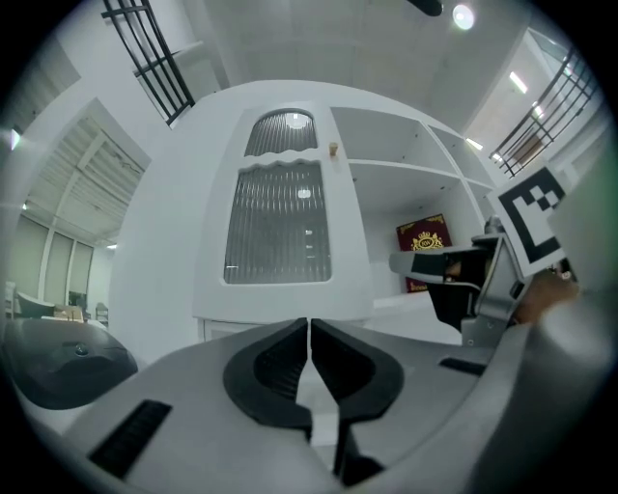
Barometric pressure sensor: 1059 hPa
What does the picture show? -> A fisheye view past gripper jaws shows a white cabinet with a ribbed glass door, open shelves holding a dark red item with a gold emblem, and a black-and-white marker at the right.
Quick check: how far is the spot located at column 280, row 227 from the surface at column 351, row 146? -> 22.8 inches.
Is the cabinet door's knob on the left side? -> No, it's on the right.
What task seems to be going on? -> A gripper seems to be approaching a white cabinet, perhaps to open its door.
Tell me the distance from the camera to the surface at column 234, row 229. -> 10.0 inches.
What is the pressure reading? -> 1059 hPa
